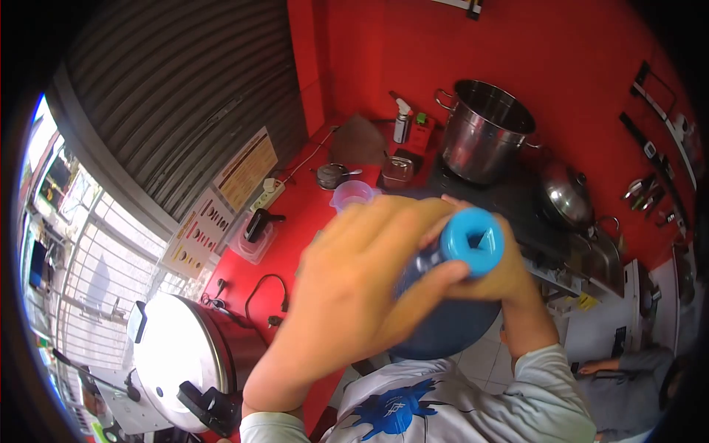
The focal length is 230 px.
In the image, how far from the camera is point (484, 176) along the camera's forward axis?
76.1 centimetres

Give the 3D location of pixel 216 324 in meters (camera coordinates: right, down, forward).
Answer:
(-0.353, 0.223, 0.417)

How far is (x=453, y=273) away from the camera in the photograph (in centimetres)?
13.1

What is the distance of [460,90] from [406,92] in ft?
1.281

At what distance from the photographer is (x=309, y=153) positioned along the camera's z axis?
105.3cm

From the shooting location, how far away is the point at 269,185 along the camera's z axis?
0.882 meters

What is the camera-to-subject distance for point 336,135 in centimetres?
111.0

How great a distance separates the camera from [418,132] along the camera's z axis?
99.1cm

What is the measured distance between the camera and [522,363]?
0.251 meters

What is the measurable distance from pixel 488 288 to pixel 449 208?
0.372ft

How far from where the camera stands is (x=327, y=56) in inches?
35.08

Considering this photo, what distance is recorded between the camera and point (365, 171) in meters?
1.010

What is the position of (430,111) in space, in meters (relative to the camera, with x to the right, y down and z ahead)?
(0.309, -0.572, 0.958)

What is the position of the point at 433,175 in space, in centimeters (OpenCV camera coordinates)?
(26.5, -21.4, 84.7)
